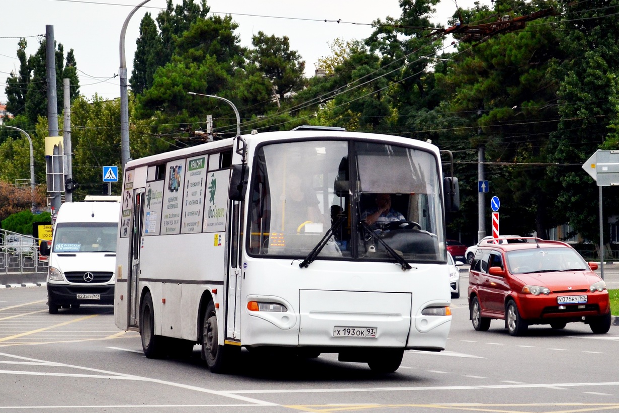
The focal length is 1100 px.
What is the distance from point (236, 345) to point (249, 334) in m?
0.47

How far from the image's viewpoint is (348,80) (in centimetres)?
7199

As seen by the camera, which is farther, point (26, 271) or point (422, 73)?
point (422, 73)

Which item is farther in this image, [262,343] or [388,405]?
[262,343]

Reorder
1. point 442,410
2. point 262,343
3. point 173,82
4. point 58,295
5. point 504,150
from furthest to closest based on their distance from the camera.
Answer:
point 173,82 → point 504,150 → point 58,295 → point 262,343 → point 442,410

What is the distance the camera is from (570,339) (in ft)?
61.5

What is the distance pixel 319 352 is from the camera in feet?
40.6

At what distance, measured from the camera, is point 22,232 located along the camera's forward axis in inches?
2780

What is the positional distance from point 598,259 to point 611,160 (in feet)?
127

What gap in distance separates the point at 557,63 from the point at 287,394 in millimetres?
54442

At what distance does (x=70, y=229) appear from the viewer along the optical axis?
27.5 meters

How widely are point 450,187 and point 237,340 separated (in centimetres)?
315

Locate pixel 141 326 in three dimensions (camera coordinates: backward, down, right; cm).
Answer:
(-1591, 174, -243)

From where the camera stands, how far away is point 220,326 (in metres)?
12.5

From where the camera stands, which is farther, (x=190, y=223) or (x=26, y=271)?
(x=26, y=271)

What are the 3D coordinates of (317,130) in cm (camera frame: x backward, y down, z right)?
(-1252, -87, 9)

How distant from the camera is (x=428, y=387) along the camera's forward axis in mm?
11542

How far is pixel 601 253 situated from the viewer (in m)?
24.8

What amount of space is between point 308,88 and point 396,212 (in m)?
61.9

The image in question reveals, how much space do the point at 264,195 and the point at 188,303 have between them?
241 centimetres

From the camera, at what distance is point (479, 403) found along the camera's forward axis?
394 inches

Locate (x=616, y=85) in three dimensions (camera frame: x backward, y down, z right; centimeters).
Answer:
(-5959, -657, 1666)

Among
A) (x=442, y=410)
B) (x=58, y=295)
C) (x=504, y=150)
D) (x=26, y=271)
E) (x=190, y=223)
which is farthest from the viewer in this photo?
(x=504, y=150)
